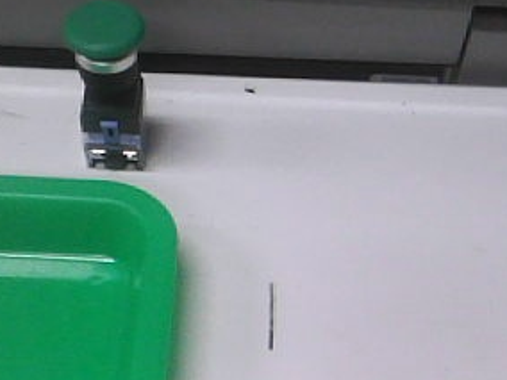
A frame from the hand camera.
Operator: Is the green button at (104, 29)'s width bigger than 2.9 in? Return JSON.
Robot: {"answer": false}
